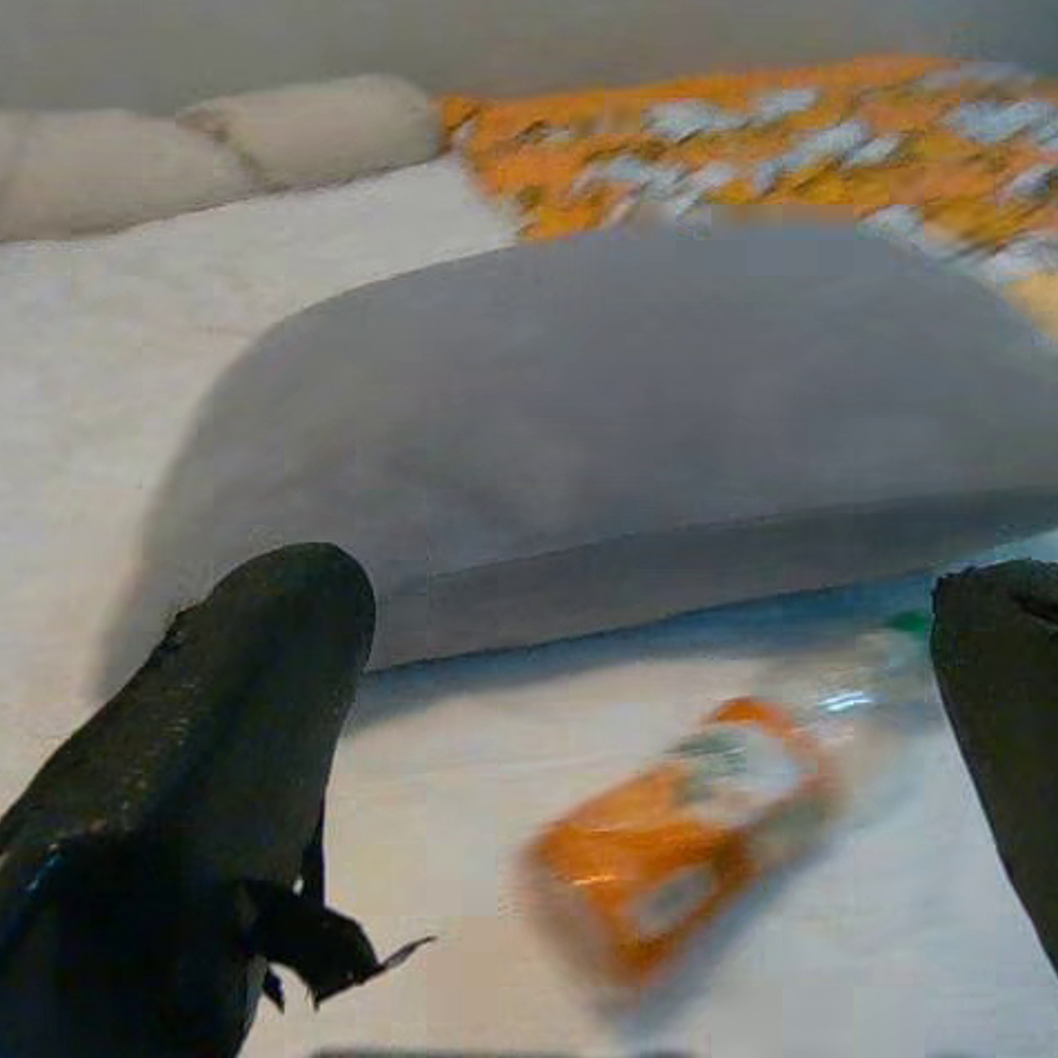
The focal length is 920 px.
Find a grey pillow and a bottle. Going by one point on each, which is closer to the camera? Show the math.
Grey pillow: pixel (592, 434), depth ≈ 32.9 cm
Bottle: pixel (799, 756), depth ≈ 28.4 cm
Compare the depths: 28.4 < 32.9
Closer: bottle
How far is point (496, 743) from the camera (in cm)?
35.9
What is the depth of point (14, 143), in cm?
92.7
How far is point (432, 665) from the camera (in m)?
0.393
